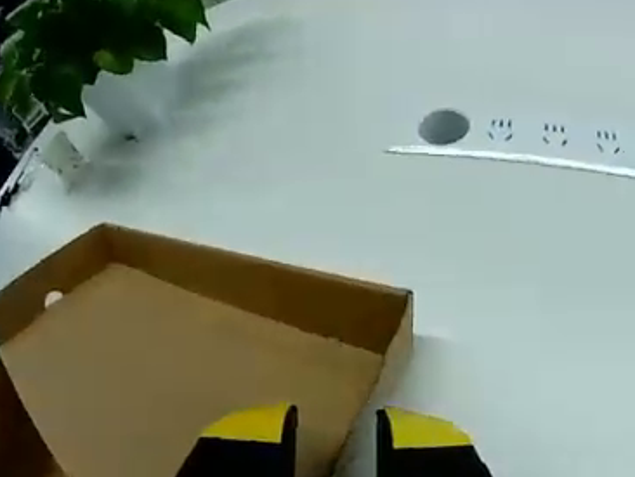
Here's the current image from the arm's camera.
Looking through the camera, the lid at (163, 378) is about 18.2 cm away.
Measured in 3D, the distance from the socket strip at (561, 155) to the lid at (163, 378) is 29.1 cm.
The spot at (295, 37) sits 48.9 cm from the camera.
